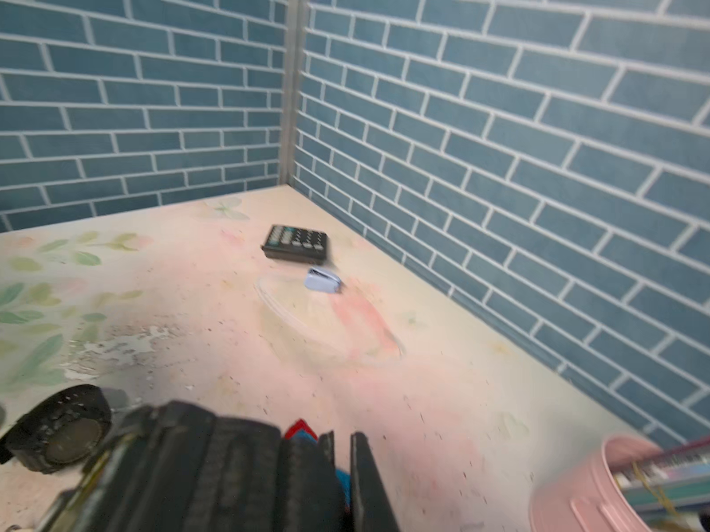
The strap at 73,402 appears at a camera distance of 26.7 cm.
From the viewpoint, the point at 649,358 is farther than the point at 179,342 by approximately 6.4 cm.
The distance from the camera to the point at 86,25 is 46.1 cm.
The depth offset of the point at 530,355 relative to the point at 134,359 is 21.2 cm.
The scene depth at the point at 673,347 is 43.1 cm.
